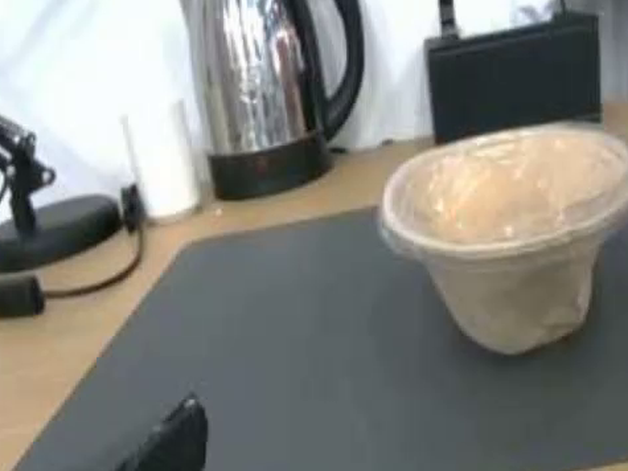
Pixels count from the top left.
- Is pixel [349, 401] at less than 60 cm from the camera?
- Yes.
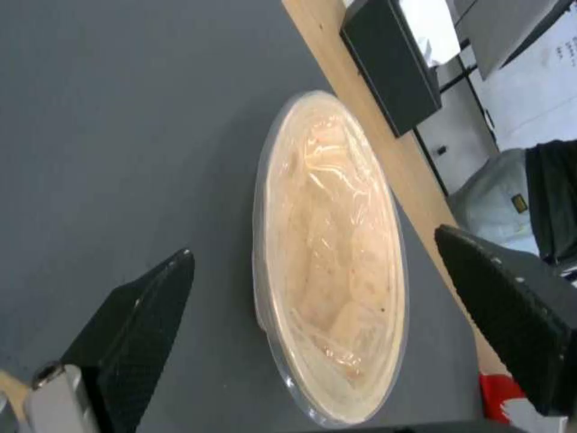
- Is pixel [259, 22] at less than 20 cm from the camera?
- No.
